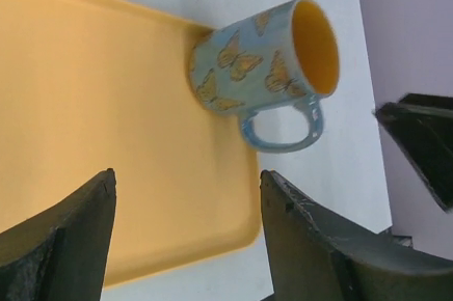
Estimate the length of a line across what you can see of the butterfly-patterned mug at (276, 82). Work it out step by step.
Real size ≈ 12.7 cm
Edges: (208, 109), (338, 58)
Size in pixels = √((338 - 208)² + (109 - 58)²) = 140 px
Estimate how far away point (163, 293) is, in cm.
33.8
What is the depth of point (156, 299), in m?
0.33
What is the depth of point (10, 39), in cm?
26.9
